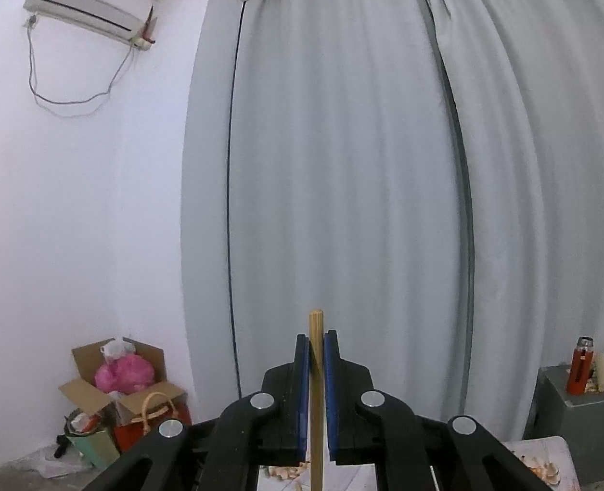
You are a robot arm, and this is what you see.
Can you tell how far the point at (185, 392) is from the camera?
(A) 736 millimeters (B) 1086 millimeters
(B) 1086 millimeters

Can you tell how far the point at (374, 290) is from the camera?
(A) 1038 millimeters (B) 623 millimeters (C) 1729 millimeters
(A) 1038 millimeters

Can you tell how far the point at (257, 70) is from the camera?
(A) 2239 millimeters (B) 1295 millimeters
(B) 1295 millimeters

Can you tell how far the point at (314, 234) is from the camera?
(A) 1162 millimeters (B) 2090 millimeters
(A) 1162 millimeters

Can you tell how far the point at (130, 198) is from the camera?
(A) 2053 millimeters (B) 1230 millimeters (C) 737 millimeters
(B) 1230 millimeters

Can you tell how far the point at (117, 290) is from the camera?
(A) 1972 millimeters (B) 1291 millimeters (C) 845 millimeters
(B) 1291 millimeters

Give me the range from the camera to the point at (363, 84).
(A) 586 millimeters (B) 1056 millimeters (C) 180 millimeters (D) 325 millimeters
(B) 1056 millimeters

